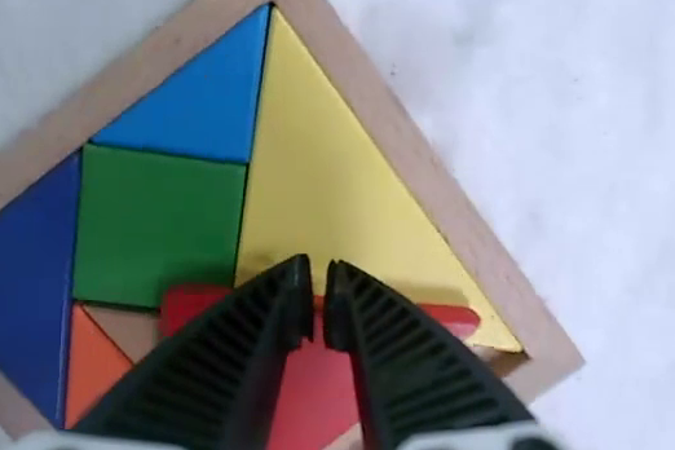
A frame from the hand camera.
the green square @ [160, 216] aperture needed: 3 cm.
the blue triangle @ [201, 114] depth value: 13 cm.
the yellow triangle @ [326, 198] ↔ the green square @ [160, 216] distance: 4 cm.
